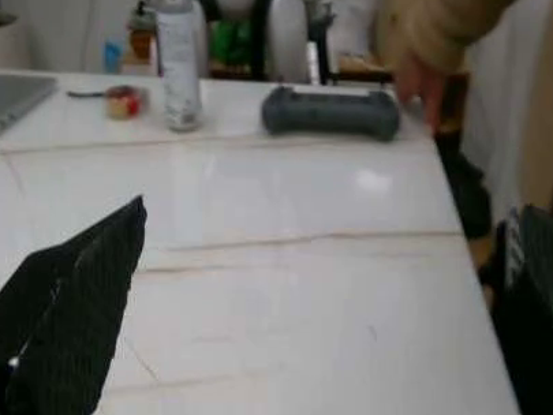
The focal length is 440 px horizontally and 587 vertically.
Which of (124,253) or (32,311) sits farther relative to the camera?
(124,253)

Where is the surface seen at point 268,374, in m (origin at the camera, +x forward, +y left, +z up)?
(0.354, 0.006, -0.101)

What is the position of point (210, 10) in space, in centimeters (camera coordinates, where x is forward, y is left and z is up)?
(97.8, 14.3, 32.7)

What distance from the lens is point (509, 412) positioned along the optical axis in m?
0.32

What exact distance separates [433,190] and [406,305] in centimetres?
19.0

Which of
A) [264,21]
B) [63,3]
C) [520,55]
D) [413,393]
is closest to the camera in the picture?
[413,393]

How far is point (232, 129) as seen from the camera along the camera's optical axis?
69.9 centimetres

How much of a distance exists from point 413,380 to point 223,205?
27.8 centimetres

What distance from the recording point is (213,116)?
0.74m

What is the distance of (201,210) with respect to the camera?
1.732ft

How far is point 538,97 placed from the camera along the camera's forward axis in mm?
429

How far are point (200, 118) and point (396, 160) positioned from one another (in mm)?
309

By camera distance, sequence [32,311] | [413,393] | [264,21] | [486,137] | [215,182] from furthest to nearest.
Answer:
1. [486,137]
2. [264,21]
3. [215,182]
4. [413,393]
5. [32,311]

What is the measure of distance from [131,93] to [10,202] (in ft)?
0.83

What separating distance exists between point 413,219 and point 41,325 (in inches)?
18.95

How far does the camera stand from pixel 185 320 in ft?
1.30

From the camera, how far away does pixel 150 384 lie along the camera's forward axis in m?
0.35

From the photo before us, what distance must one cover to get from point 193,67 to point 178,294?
0.33 m

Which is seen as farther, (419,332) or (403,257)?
(403,257)

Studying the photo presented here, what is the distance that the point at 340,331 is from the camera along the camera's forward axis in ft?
1.27

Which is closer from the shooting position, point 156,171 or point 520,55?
point 156,171

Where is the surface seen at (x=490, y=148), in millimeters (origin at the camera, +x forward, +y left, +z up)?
(1854, -921, 190)

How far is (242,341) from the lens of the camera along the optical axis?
379mm
